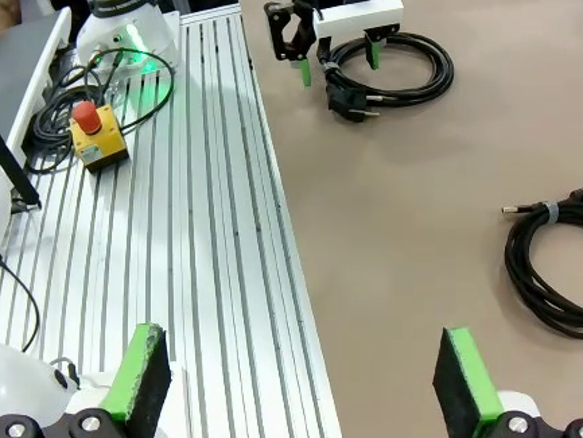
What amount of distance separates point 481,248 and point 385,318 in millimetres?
107

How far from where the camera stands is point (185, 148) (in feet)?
2.425

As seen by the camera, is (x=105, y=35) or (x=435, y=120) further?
(x=105, y=35)

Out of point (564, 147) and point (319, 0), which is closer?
point (319, 0)

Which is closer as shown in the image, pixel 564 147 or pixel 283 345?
pixel 564 147

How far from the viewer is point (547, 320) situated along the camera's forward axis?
1.106 feet

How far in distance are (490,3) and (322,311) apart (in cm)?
55.4

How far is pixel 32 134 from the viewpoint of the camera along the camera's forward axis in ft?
2.626

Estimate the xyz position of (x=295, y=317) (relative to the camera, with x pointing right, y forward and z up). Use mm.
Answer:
(5, 544, -111)

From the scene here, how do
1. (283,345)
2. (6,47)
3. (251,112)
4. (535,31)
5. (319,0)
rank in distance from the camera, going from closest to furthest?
(319,0)
(283,345)
(535,31)
(251,112)
(6,47)

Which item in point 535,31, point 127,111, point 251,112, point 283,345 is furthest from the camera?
point 127,111

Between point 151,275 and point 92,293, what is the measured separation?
85 mm

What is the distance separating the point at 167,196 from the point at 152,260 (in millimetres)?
110

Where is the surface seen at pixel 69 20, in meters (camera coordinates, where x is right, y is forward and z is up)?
(-0.544, 1.035, 0.480)

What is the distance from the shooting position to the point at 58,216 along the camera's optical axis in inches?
27.18

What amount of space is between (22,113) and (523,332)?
843mm

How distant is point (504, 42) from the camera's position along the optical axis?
1.893 ft

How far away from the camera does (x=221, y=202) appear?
661 millimetres

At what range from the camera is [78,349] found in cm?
54.6

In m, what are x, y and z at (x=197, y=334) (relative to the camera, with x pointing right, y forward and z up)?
(-0.108, 0.543, -0.134)

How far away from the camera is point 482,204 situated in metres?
0.424

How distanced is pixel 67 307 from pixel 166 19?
697 millimetres

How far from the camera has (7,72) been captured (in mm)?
889
